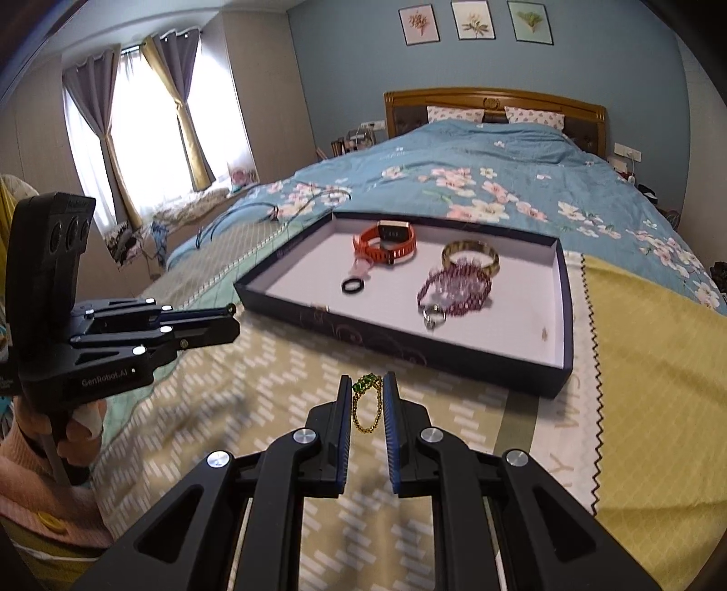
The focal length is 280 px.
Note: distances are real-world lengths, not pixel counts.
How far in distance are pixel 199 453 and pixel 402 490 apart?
0.552 feet

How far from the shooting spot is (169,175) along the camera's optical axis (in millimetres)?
1779

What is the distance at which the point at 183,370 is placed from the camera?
218mm

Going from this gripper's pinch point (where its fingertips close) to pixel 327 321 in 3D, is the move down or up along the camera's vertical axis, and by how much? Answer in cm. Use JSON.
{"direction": "up", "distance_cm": 3.2}

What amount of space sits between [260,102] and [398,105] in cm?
123.5

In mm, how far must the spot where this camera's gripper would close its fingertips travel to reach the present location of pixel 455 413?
67

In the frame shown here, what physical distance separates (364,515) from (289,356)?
13.7cm

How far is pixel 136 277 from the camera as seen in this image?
1.49 meters

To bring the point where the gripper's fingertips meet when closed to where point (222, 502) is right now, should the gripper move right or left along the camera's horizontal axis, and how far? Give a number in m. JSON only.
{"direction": "left", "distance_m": 0.033}

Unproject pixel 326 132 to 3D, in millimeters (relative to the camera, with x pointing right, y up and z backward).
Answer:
(-401, 1883, -2411)

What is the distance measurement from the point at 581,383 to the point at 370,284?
20.7 cm

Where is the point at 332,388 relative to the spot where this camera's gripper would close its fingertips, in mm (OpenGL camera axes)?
(-24, -14, -60)

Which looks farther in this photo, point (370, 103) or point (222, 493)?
point (370, 103)

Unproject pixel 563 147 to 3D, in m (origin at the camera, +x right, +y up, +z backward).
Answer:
(1.163, 0.981, -1.105)

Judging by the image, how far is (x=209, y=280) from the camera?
344 mm

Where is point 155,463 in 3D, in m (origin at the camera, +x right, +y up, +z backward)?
(-0.161, -0.114, -0.145)

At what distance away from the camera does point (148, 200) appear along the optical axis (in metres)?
1.69

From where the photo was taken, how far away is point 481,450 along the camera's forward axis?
0.449 ft

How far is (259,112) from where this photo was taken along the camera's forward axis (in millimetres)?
1887

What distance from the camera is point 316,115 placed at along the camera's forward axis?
2.31 meters

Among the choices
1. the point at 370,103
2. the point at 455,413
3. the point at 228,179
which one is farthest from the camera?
the point at 228,179

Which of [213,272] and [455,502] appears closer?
[455,502]

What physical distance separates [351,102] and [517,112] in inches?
59.26

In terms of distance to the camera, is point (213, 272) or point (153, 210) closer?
point (213, 272)

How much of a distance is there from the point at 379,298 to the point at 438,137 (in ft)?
5.34

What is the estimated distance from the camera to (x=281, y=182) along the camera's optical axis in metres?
1.10

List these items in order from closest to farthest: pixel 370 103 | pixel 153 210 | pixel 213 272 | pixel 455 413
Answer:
pixel 455 413, pixel 213 272, pixel 153 210, pixel 370 103
